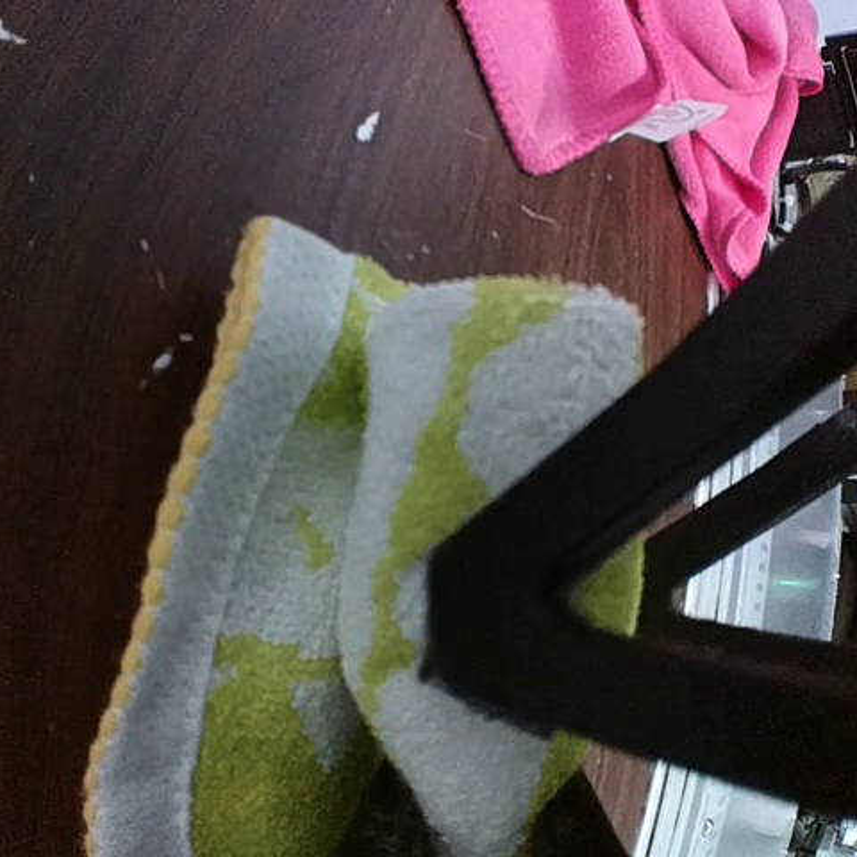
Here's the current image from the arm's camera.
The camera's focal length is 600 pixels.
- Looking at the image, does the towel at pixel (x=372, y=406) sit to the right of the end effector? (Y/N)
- N
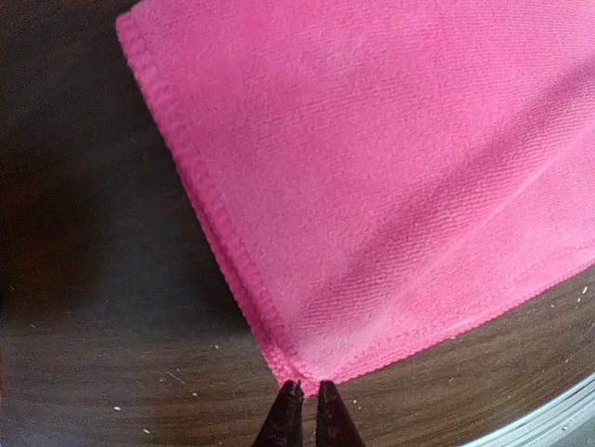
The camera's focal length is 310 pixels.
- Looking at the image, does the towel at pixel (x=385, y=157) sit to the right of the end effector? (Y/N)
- Y
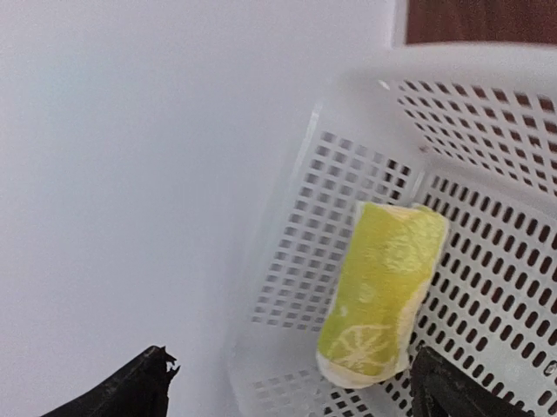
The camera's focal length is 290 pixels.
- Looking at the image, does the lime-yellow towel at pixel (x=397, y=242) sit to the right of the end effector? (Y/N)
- Y
